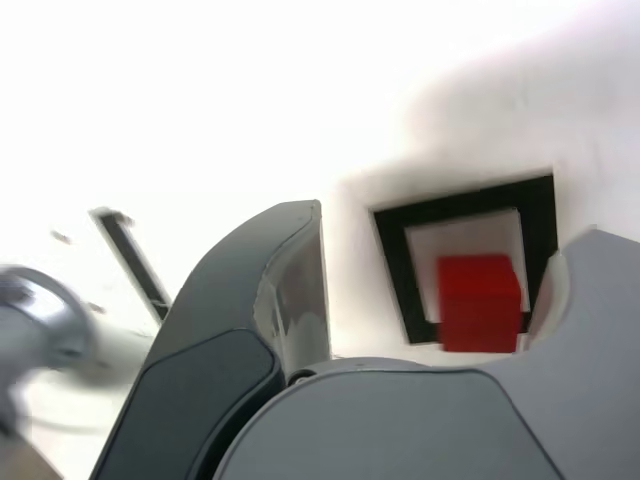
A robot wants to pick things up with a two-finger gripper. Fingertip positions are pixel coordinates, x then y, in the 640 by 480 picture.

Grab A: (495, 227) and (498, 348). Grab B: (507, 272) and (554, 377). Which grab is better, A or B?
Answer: A

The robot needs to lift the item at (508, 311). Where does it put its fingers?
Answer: [[417, 294], [530, 292]]

